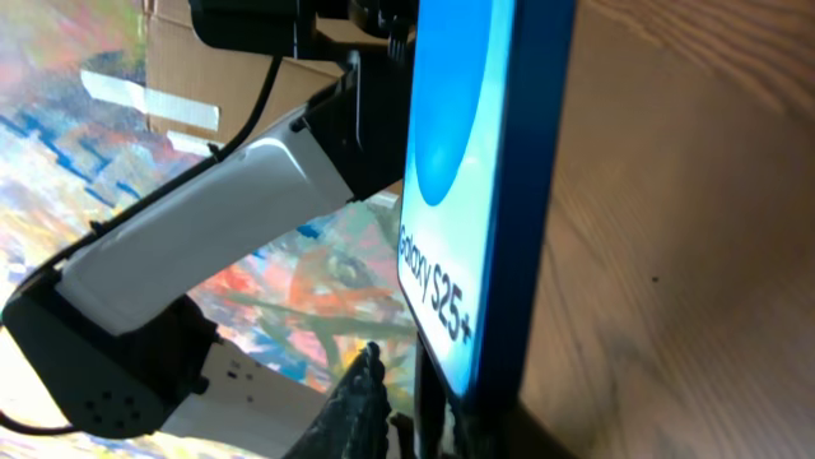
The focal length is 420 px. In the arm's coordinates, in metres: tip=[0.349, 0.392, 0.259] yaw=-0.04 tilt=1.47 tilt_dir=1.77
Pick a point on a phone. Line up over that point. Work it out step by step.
Phone: at (499, 176)
Spot straight below the gripper: right of the picture
Error right in the picture ≈ 0.060 m (measured parallel to the ground, though from here the point appears left of the landing spot)
Error up in the picture ≈ -0.009 m
Picture right, in the arm's axes = (cos(yaw), sin(yaw)) = (cos(-0.04), sin(-0.04)) = (0.999, -0.040)
Picture up, in the arm's axes = (-sin(yaw), cos(yaw)) = (0.040, 0.999)
Move = error right × picture right + error up × picture up = 0.060 × (0.999, -0.040) + (-0.009) × (0.040, 0.999) = (0.060, -0.011) m
New position = tip + move = (0.349, 0.392) + (0.060, -0.011) = (0.409, 0.381) m
Distance to move = √(0.060² + (-0.011)²) = 0.061 m
Lined up before the move (within 0.02 m)? 0.061 ≥ 0.02, so no
